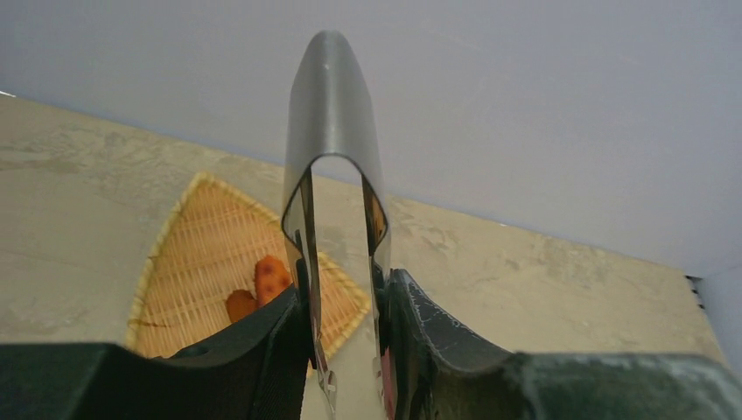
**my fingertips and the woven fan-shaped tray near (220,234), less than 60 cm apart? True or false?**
True

